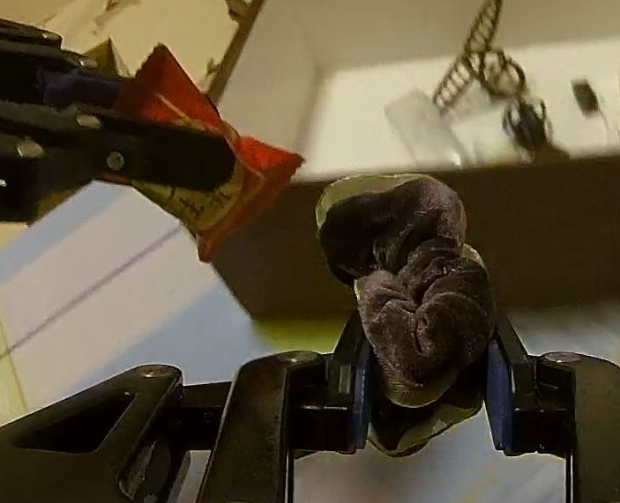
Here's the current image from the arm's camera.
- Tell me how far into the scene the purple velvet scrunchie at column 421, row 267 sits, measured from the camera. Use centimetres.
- 11.0 cm
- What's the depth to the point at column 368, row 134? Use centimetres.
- 49.1 cm
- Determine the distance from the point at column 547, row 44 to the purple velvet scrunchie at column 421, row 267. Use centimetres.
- 43.9 cm
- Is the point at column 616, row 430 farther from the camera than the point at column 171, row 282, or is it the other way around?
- the point at column 171, row 282
